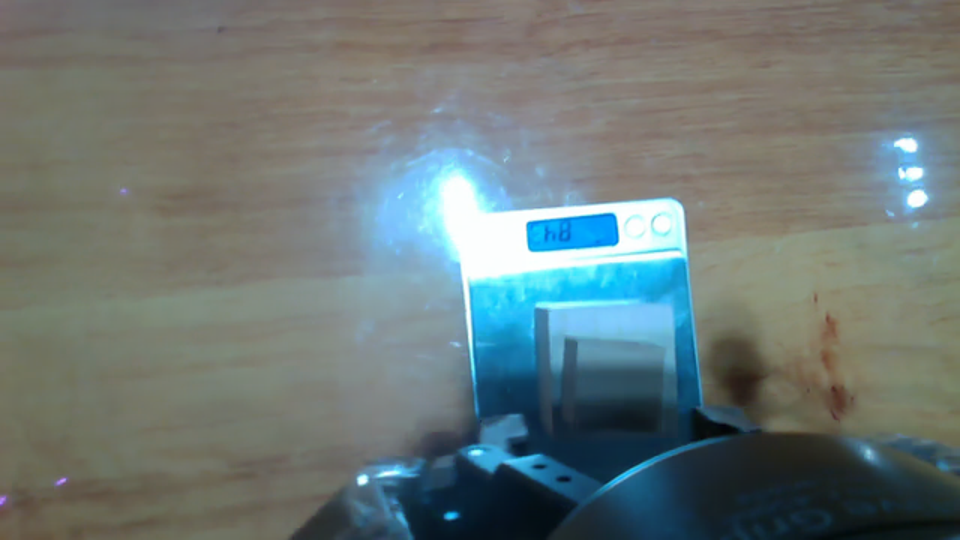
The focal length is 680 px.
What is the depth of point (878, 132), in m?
0.333
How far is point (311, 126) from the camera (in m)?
0.327
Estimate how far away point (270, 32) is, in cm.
32.8
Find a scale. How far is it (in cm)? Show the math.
Position in the image: (575, 269)
Edges: (468, 336), (692, 316)
Apparent size = √((692 − 468)² + (336 − 316)²) = 225 px
Physical size ≈ 10.4 cm
Depth = focal length × physical size ÷ apparent size = 680 × 10.4 ÷ 225 = 31.4 cm
